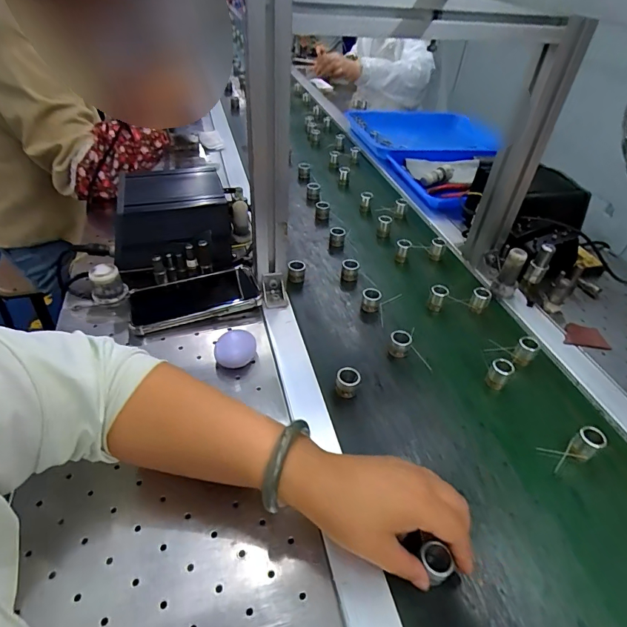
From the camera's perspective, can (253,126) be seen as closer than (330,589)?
No

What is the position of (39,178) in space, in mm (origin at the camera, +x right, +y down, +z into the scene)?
(-494, -243, 751)

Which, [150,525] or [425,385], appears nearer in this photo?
[150,525]

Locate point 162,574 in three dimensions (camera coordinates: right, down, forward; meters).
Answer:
(-0.115, 0.199, 0.317)

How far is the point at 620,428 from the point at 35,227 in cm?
100.9

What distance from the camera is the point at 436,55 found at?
1.120 metres

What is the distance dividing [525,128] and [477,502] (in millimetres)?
443

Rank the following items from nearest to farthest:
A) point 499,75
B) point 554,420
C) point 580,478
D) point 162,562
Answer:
1. point 162,562
2. point 580,478
3. point 554,420
4. point 499,75

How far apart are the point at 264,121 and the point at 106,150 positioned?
0.397 m

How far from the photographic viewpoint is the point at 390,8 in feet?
1.238

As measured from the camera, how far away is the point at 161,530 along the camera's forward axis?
34.1 cm

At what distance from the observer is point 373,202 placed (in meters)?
0.766

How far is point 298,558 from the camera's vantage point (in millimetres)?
331

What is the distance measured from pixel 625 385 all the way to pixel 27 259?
3.529ft

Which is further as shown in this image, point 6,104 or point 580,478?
point 6,104

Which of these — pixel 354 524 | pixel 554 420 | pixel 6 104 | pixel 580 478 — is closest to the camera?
pixel 354 524

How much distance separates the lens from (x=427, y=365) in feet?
1.624

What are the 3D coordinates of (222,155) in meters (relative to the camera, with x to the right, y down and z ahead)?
(-0.197, -0.343, 0.902)

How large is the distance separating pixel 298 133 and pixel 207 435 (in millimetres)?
791

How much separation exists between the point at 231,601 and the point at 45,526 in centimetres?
16.6

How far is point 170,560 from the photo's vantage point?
325mm

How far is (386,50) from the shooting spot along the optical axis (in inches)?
45.00

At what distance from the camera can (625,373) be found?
50.5 centimetres
